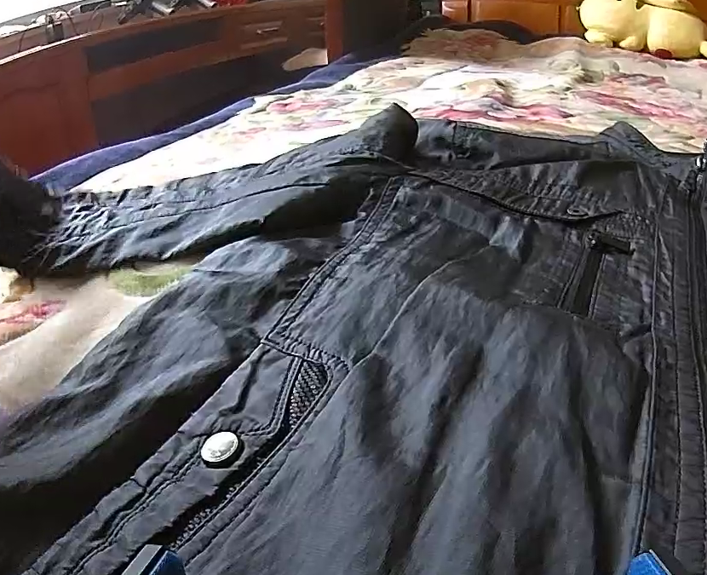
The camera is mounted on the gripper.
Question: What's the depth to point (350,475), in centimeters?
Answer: 13.4

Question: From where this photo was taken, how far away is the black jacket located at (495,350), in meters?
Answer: 0.184

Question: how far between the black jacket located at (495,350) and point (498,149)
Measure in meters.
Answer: 0.268

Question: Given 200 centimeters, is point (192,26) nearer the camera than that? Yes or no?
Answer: Yes

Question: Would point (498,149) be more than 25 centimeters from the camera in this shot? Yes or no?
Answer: Yes

